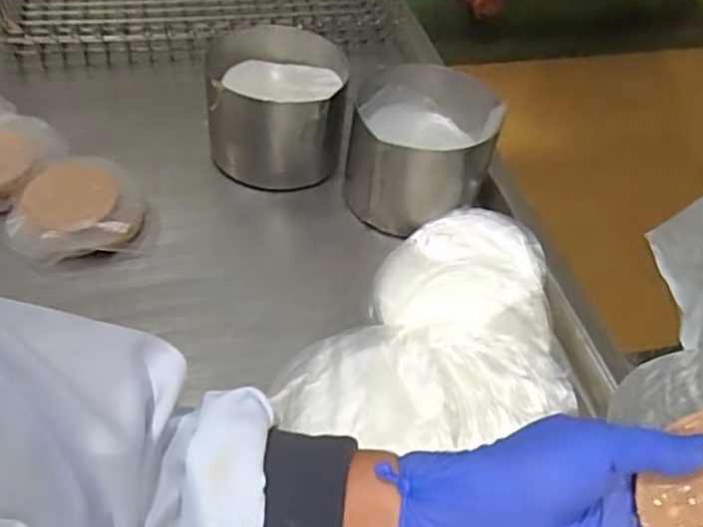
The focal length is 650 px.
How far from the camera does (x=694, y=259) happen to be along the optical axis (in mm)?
988

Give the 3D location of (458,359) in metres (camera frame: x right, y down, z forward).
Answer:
(0.085, 0.076, 0.516)

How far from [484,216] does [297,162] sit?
190 mm

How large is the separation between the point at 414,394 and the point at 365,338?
6.7 cm

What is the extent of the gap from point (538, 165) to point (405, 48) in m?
1.06

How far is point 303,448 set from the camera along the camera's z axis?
33.3 centimetres

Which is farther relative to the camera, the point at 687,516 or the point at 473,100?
the point at 473,100

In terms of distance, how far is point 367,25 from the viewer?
859mm

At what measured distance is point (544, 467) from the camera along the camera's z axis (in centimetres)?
28.7

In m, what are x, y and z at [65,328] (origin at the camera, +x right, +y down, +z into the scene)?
(-0.136, 0.031, 0.309)

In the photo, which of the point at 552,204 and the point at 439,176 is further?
the point at 552,204

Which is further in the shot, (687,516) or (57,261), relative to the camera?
(57,261)

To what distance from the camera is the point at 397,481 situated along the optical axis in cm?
30.0

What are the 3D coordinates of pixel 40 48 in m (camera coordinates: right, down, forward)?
(-0.365, -0.252, 0.770)

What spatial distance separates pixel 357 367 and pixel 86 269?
0.26 m

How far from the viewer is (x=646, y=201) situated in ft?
6.47

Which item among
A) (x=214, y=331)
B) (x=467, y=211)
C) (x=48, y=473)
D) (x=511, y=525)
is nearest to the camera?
(x=48, y=473)

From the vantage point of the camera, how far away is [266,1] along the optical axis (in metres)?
0.90

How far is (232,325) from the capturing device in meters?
0.57

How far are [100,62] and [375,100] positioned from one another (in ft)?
1.16

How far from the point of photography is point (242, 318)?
0.57 meters

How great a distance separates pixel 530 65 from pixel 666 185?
1.843 ft

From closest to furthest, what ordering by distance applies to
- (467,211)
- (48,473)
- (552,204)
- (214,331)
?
(48,473) → (214,331) → (467,211) → (552,204)
